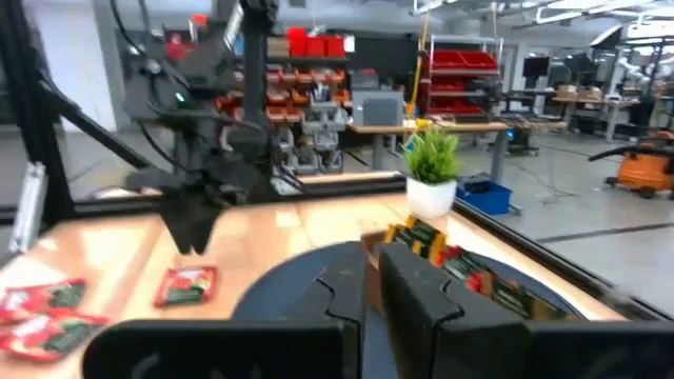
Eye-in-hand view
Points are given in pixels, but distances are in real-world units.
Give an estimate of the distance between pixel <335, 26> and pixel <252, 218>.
roughly 452 centimetres
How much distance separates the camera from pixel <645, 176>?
The depth is 308 centimetres.
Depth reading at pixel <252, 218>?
About 63 centimetres.
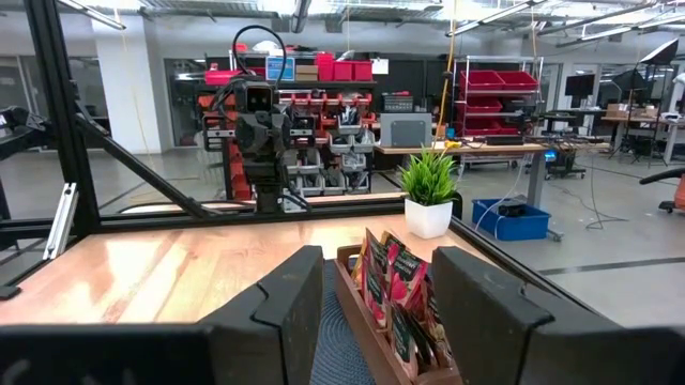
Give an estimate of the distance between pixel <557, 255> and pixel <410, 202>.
roughly 220 centimetres
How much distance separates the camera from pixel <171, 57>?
The depth is 488 centimetres.
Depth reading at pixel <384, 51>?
About 494 centimetres.
